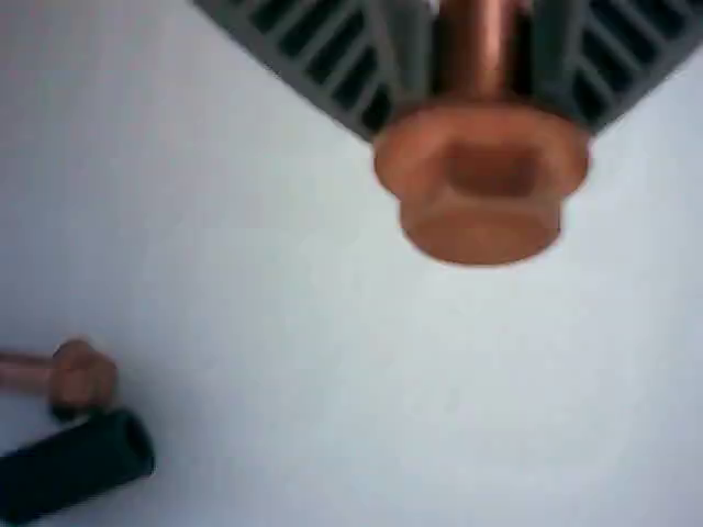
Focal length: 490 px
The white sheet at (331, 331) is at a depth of 271 millimeters.
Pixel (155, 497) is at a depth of 283 millimeters.
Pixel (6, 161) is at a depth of 260 millimeters.
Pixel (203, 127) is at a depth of 256 millimeters.
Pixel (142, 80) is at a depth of 253 millimeters.
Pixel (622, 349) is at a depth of 271 millimeters.
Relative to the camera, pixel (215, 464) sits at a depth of 280 millimeters.
